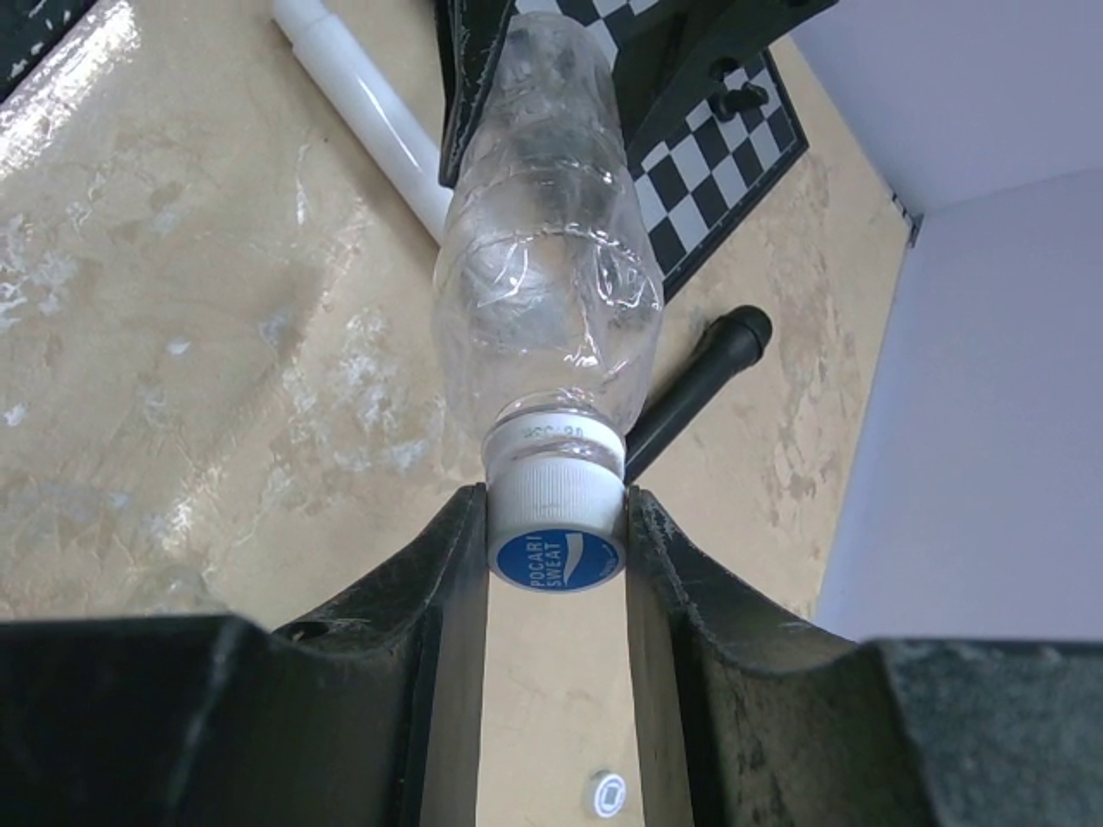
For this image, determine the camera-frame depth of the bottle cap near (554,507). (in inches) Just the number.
5.1
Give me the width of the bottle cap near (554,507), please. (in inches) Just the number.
1.1
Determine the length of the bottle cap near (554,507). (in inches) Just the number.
1.5
